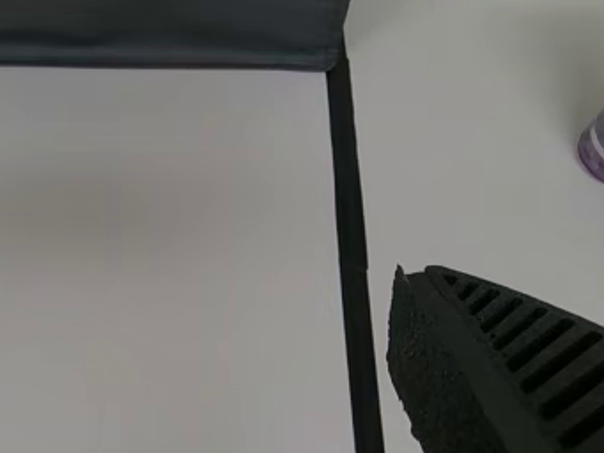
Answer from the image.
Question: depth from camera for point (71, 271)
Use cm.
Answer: 44.9 centimeters.

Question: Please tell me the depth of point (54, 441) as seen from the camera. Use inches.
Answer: 15.8 inches.

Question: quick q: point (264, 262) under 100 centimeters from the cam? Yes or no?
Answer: Yes.

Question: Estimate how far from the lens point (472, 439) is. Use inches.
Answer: 3.4 inches.

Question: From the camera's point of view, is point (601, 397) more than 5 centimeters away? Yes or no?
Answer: Yes.

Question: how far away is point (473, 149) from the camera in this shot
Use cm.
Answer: 53.8 centimeters.

